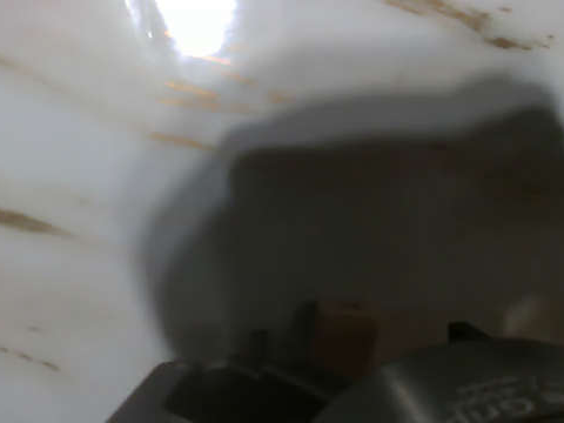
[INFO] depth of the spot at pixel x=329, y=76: 8.4 inches
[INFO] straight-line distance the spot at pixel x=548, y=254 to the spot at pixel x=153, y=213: 6.9 inches
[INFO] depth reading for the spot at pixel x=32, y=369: 9.0 inches
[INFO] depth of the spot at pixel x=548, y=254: 9.5 inches
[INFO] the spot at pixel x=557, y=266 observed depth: 9.6 inches
